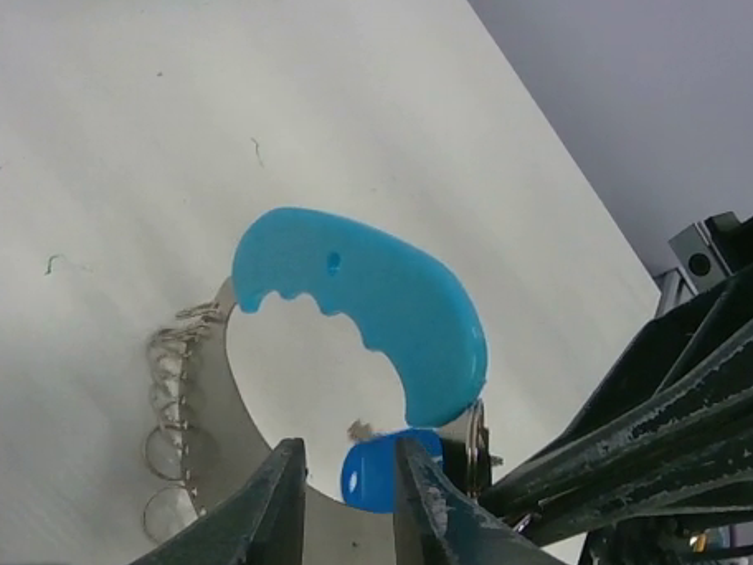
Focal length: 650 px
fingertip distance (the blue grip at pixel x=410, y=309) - 1.4 inches.
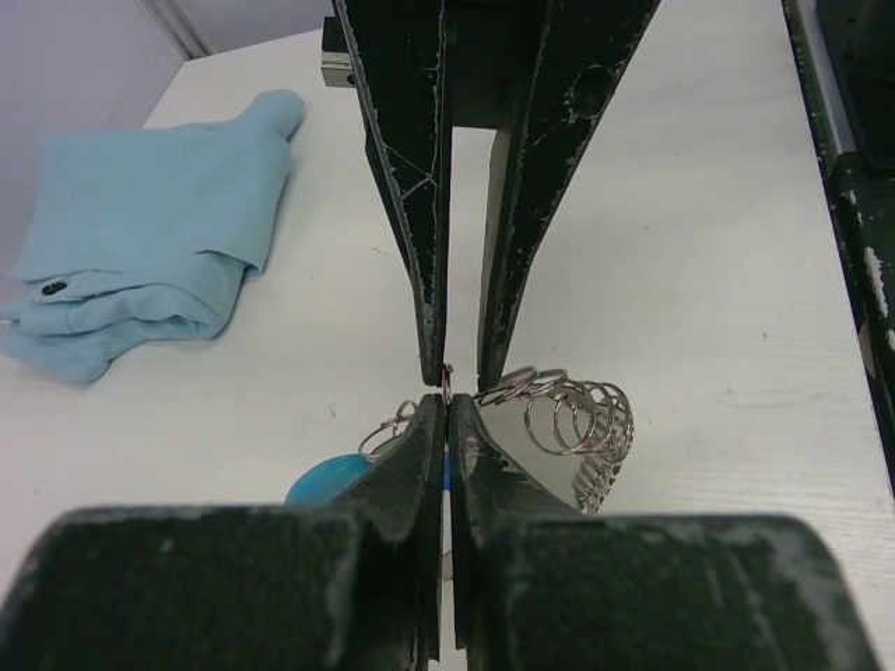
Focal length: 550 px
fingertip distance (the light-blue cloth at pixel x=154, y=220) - 17.2 inches.
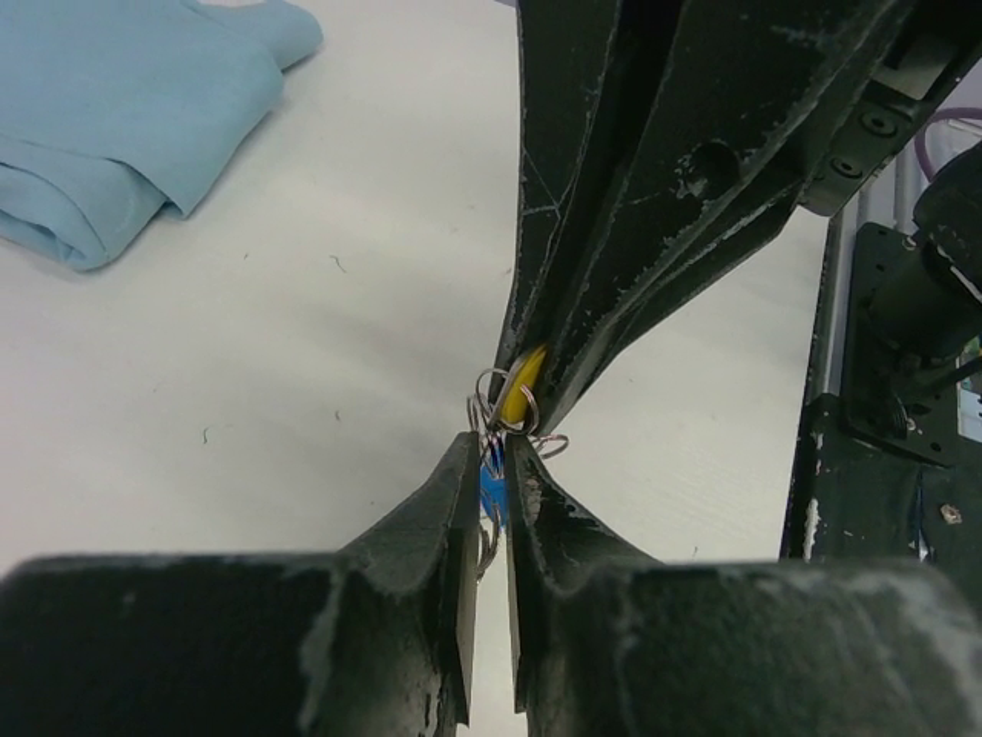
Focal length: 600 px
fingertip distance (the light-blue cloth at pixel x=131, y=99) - 15.1 inches.
